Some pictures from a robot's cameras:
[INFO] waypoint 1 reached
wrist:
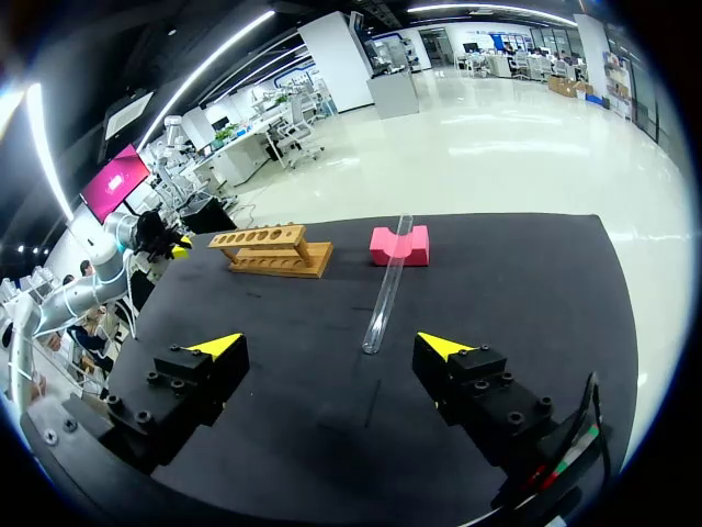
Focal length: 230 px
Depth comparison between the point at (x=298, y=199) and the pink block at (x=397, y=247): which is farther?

The point at (x=298, y=199)

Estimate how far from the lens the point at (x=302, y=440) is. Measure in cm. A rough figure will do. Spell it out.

Twenty centimetres

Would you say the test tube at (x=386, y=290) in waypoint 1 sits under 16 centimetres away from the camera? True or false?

False

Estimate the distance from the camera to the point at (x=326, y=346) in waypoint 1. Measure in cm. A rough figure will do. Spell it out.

Twenty-eight centimetres

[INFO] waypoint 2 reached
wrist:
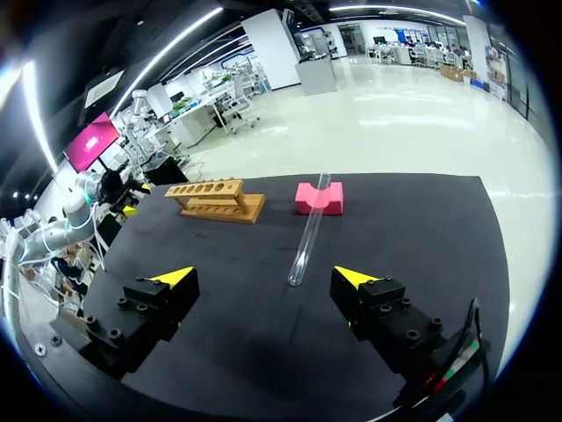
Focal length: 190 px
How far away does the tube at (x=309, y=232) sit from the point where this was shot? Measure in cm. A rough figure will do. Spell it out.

Thirty centimetres

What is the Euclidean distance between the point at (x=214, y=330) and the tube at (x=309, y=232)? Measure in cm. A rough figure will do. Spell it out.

Twenty-three centimetres

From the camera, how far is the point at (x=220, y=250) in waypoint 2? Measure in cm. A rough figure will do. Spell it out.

Thirty-five centimetres

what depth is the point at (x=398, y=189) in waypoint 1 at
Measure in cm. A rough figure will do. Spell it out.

One hundred eighty-five centimetres

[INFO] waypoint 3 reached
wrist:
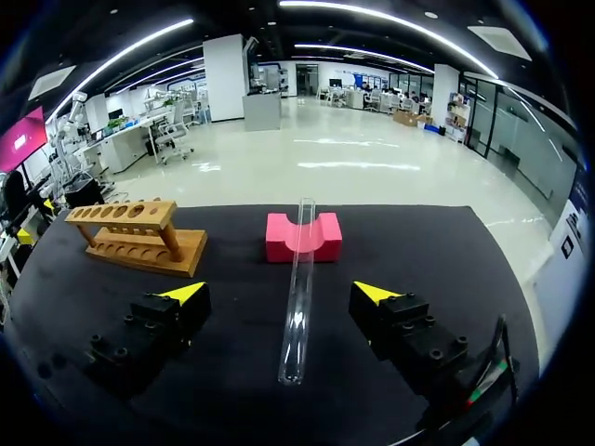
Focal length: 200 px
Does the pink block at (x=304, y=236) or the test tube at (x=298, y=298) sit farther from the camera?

The pink block

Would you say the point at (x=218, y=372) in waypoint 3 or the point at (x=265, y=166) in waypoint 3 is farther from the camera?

The point at (x=265, y=166) in waypoint 3

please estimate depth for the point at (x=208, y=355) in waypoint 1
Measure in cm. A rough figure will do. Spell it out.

Eight centimetres

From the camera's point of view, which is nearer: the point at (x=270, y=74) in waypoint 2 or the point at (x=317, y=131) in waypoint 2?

The point at (x=317, y=131) in waypoint 2

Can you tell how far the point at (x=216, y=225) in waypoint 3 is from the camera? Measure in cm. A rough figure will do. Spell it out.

Twenty-seven centimetres

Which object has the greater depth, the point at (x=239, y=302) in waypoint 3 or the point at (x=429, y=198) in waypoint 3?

The point at (x=429, y=198) in waypoint 3

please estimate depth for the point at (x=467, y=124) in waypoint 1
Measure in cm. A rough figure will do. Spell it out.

Two hundred twenty-seven centimetres

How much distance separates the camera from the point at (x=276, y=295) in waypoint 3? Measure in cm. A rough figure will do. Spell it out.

Eighteen centimetres

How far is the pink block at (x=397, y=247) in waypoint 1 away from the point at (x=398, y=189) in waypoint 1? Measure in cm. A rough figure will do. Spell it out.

One hundred sixty-eight centimetres

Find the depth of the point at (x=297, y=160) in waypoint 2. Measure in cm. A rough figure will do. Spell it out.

One hundred eighty-nine centimetres

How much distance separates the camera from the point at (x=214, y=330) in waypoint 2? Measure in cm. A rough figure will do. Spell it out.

Twenty-four centimetres

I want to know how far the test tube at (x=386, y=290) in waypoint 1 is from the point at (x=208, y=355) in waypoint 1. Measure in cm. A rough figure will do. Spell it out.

Twenty-six centimetres

